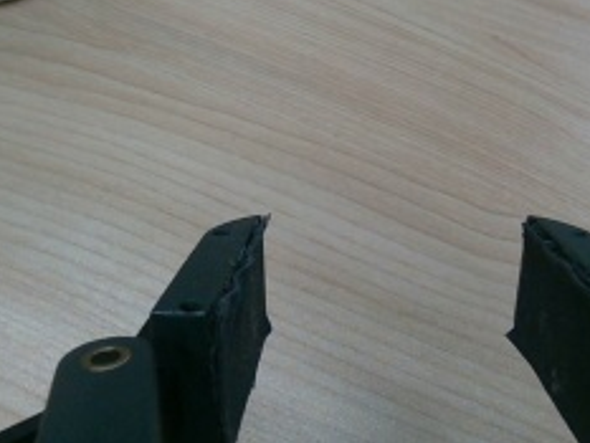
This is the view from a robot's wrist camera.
Which one is more in the foreground, the spot at (332, 105) or the spot at (206, 343)? the spot at (206, 343)
The spot at (254, 46) further away than the spot at (1, 120)? Write 1 for yes and 0 for no. 1
So how far away from us is the spot at (424, 163) in this picture (mm)? No need to be exact. 186 mm
Distance of the spot at (515, 246) from the lens (mm)? No need to be exact. 167 mm
What is the direct line distance between the spot at (332, 105) and the spot at (1, 120) (mm)? No need to be exact. 110 mm
Give me the range from the camera to the spot at (122, 229). Use mm. No need to be exact. 163 mm
